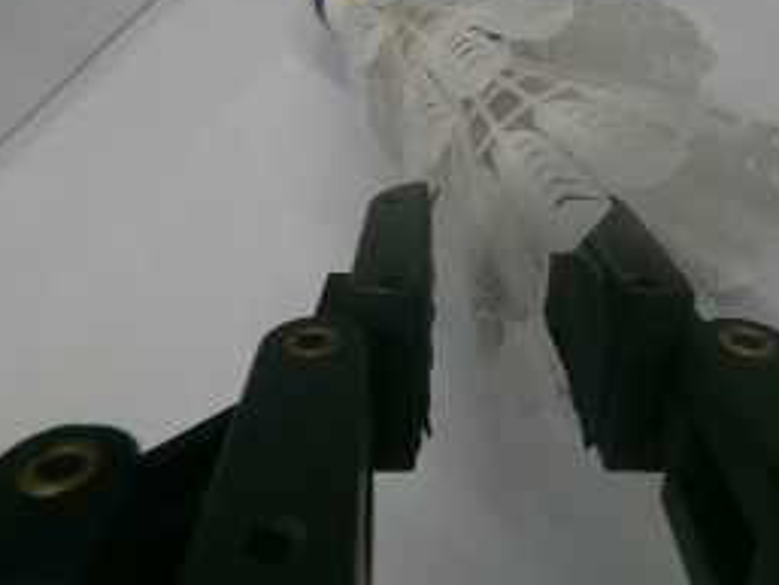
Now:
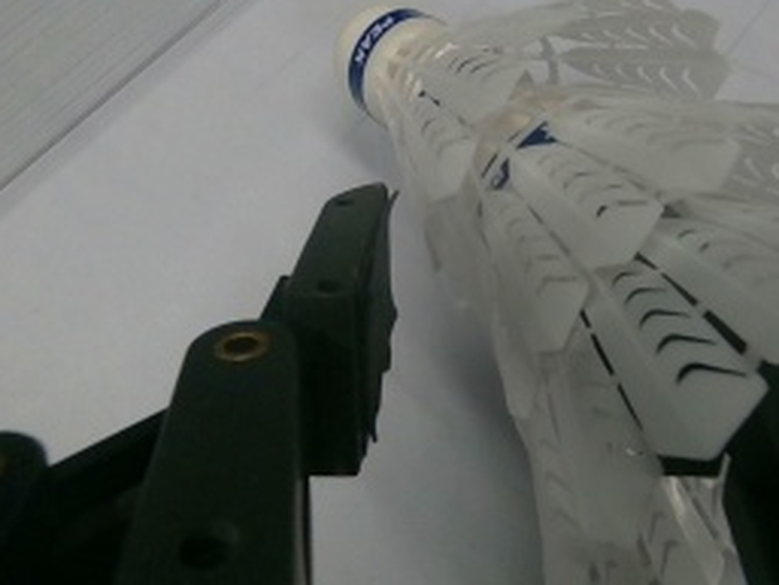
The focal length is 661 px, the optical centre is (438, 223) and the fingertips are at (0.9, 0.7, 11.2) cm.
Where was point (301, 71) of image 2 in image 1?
[281, 3]
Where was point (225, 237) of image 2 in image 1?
[220, 147]
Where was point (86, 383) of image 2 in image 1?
[110, 266]
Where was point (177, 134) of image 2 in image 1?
[178, 63]
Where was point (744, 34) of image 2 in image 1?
out of view
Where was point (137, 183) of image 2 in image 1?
[147, 105]
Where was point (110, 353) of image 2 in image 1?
[129, 242]
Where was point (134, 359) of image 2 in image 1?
[147, 244]
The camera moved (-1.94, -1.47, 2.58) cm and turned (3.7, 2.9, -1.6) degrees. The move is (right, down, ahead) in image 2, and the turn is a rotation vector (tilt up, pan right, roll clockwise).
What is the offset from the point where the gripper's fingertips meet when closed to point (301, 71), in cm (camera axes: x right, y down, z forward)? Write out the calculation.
Same point in image 1: (281, 3)
Lens distortion: small
With the camera's turn undone = (281, 3) rotated by (-3.7, -2.9, 1.6) degrees = (254, 42)
Shift in x = 254 − 301 = -47 px
Pixels from centre = 254 − 438 = -184 px
Depth = (focal length × move right − pixels from centre × move ahead) ÷ shift = (661 × (-1.94) − (-184) × 2.58) ÷ (-47) = (-1282.34 − (-474.72)) ÷ (-47) = -807.62 ÷ (-47) = 17.2 cm
Right of the camera = (x − centre x) × depth ÷ focal length = (301 − 438) × 17.2 ÷ 661 = -3.6 cm
Down from the camera = (y − centre y) × depth ÷ focal length = (71 − 223) × 17.2 ÷ 661 = -4.0 cm
Offset = (right, down, depth) − fingertips = (-3.6, -4.0, 17.2) − (0.9, 0.7, 11.2) = (-4.5, -4.7, 6.0) cm
Is that point where the fingertips would close? no
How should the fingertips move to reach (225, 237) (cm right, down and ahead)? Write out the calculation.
Same point in image 1: (220, 147)
Lens distortion: small
With the camera's turn undone = (220, 147) rotated by (-3.7, -2.9, 1.6) degrees = (185, 182)
Shift in y = 182 − 237 = -55 px
Pixels from centre = 182 − 223 = -41 px
Depth = (focal length × move down − pixels from centre × move ahead) ÷ shift = (661 × (-1.47) − (-41) × 2.58) ÷ (-55) = (-971.67 − (-105.78)) ÷ (-55) = -865.89 ÷ (-55) = 15.7 cm
Right of the camera = (x − centre x) × depth ÷ focal length = (225 − 438) × 15.7 ÷ 661 = -5.1 cm
Down from the camera = (y − centre y) × depth ÷ focal length = (237 − 223) × 15.7 ÷ 661 = 0.3 cm
Offset = (right, down, depth) − fingertips = (-5.1, 0.3, 15.7) − (0.9, 0.7, 11.2) = (-6.0, -0.4, 4.5) cm
Is that point where the fingertips would close? no
